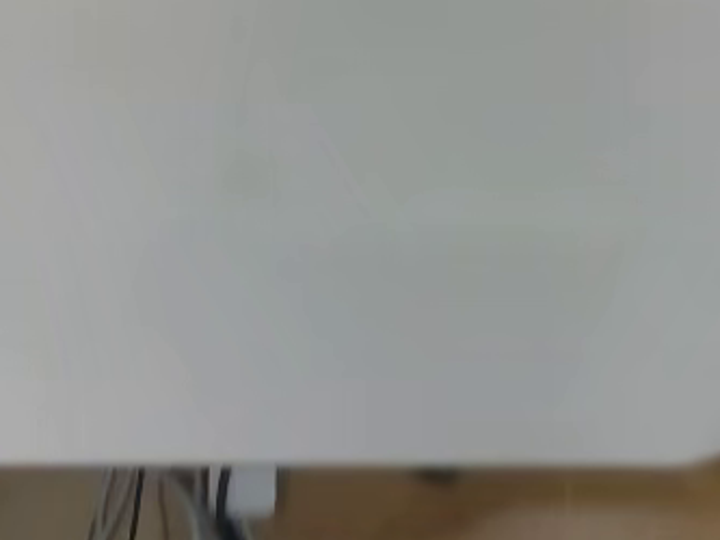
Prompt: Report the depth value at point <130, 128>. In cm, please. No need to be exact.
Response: Around 47 cm.

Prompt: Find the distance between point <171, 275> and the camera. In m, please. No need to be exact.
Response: About 0.46 m from the camera.

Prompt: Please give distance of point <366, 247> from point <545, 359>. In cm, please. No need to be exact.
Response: I get 7 cm.

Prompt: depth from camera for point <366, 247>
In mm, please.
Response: Point <366, 247> sits about 454 mm away.

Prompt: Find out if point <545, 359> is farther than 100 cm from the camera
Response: No

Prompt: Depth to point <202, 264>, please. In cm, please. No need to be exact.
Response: The camera is 46 cm from point <202, 264>.

